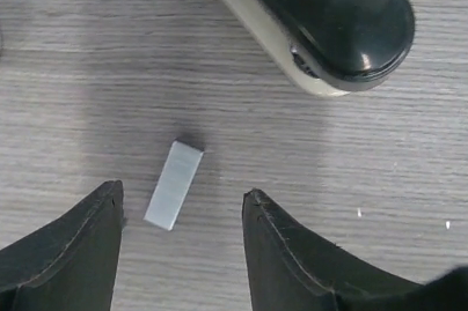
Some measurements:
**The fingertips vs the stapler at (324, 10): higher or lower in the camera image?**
lower

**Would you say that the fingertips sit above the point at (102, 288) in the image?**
yes

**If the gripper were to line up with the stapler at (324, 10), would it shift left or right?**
right

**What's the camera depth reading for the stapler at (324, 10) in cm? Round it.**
11

